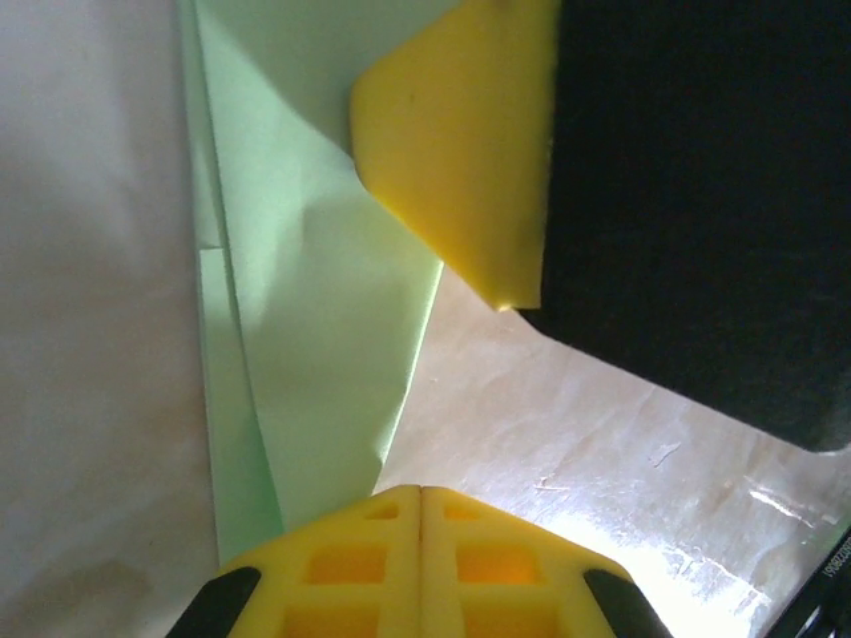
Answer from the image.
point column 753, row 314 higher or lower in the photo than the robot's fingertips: Higher.
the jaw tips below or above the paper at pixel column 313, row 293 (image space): Below.
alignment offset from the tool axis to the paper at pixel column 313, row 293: Left 0.017 m / up 0.040 m.
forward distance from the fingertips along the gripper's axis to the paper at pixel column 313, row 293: 0.007 m.
